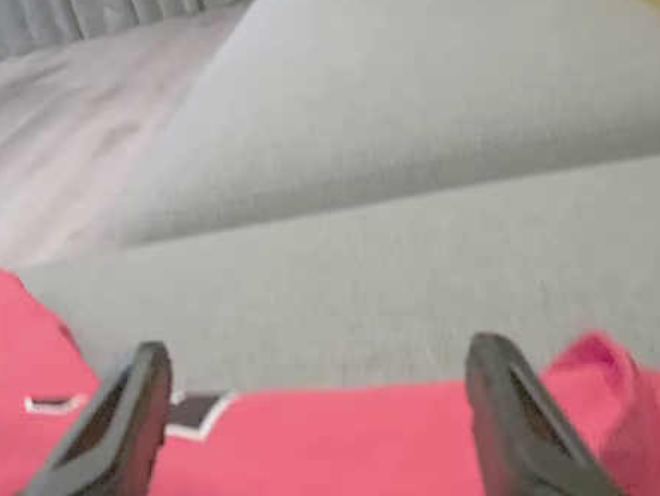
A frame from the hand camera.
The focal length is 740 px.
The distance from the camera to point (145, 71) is 279.5 centimetres.
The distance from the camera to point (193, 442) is 22.2 centimetres.
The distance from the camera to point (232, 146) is 65.8 centimetres.
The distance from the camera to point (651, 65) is 62.3 centimetres.
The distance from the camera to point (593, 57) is 64.4 centimetres.
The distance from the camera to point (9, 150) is 225.1 centimetres.
